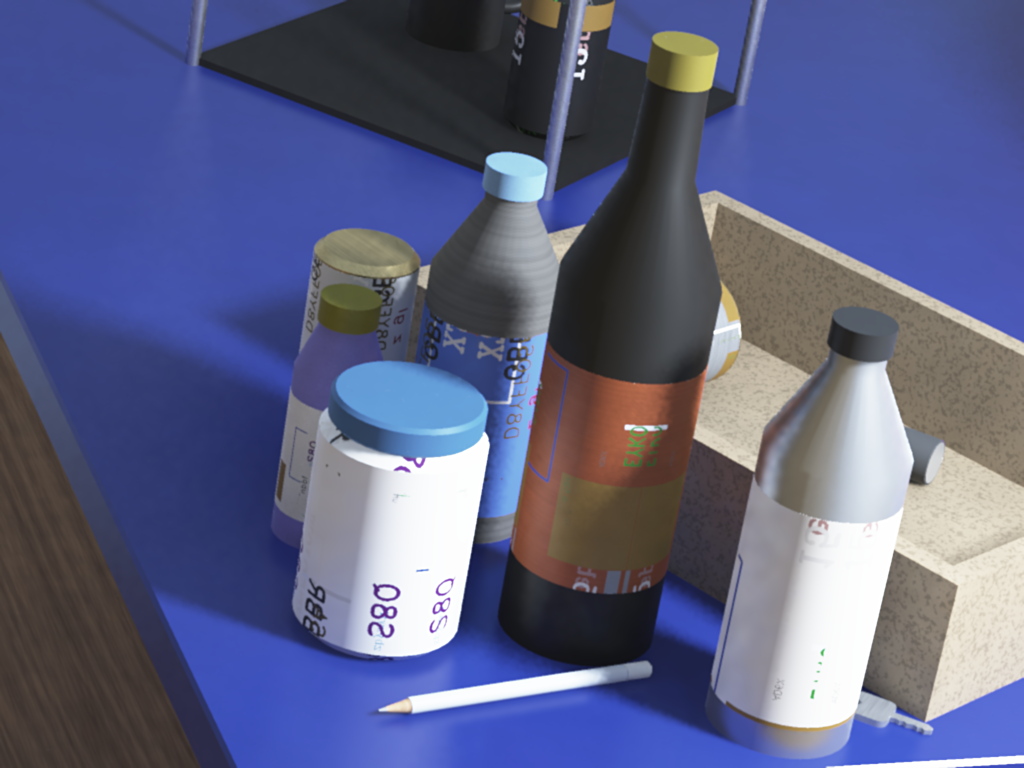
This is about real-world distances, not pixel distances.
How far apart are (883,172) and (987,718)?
70.8 centimetres

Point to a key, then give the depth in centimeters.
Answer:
(885, 714), 158.6 centimeters

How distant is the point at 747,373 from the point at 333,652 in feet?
1.412

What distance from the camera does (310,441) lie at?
5.330 ft

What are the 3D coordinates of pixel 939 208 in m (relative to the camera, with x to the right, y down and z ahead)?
(0.280, -0.115, 2.201)

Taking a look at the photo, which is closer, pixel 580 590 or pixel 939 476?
pixel 580 590

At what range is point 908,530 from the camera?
176.5cm

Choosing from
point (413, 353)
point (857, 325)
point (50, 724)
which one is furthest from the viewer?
point (50, 724)

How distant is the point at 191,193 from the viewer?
6.654 feet

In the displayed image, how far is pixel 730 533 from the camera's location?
1.654 m

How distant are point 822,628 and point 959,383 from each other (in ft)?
1.212

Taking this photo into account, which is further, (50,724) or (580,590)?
(50,724)

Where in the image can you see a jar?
(391, 510)

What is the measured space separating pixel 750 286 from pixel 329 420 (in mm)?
462

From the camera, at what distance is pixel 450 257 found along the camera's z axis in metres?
1.637

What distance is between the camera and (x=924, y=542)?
175.5 cm

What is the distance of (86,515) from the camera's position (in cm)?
170.1

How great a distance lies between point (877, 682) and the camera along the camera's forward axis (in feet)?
5.273

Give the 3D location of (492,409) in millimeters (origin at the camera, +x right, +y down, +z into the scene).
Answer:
(-10, 13, 1649)
